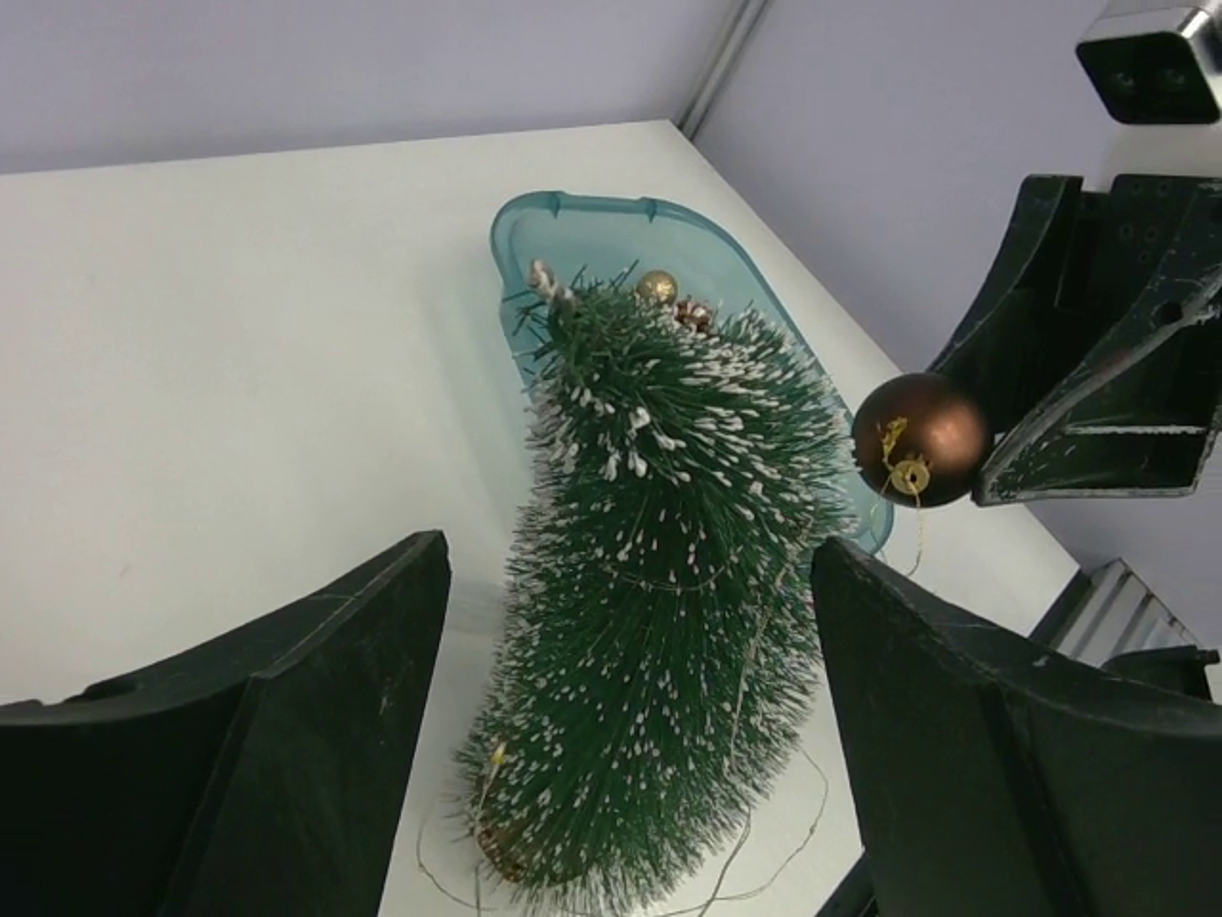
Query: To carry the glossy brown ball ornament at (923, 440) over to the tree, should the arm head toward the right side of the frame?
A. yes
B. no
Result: B.
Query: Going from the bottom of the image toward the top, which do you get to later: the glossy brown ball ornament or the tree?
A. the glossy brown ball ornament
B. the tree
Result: A.
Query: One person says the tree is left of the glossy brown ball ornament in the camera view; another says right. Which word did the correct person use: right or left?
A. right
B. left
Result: B.
